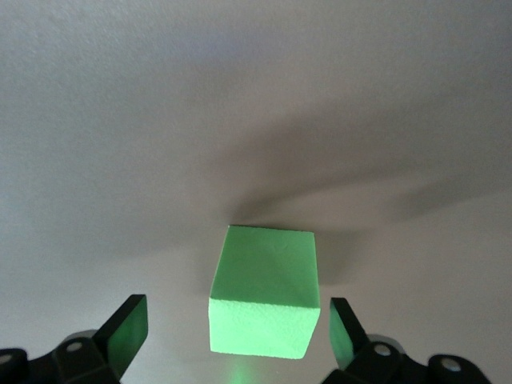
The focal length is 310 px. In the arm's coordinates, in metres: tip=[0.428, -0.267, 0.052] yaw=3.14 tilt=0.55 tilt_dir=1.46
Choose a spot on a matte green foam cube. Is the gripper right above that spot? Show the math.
Matte green foam cube: pixel (264, 307)
Spot straight below the gripper: (240, 297)
Error right in the picture: about 0.013 m
Error up in the picture: about -0.001 m
Picture right, in the arm's axes = (cos(yaw), sin(yaw)) = (cos(3.14), sin(3.14)) = (-1.000, 0.002)
Picture up, in the arm's axes = (-sin(yaw), cos(yaw)) = (-0.002, -1.000)
Move = error right * picture right + error up * picture up = 0.013 * (-1.000, 0.002) + (-0.001) * (-0.002, -1.000) = (-0.013, 0.001) m
Target = tip + move = (0.428, -0.267) + (-0.013, 0.001) = (0.415, -0.266) m
Distance to move = sqrt((-0.013)^2 + 0.001^2) = 0.013 m
Lined up (within 0.02 m)? 0.013 < 0.02, so yes
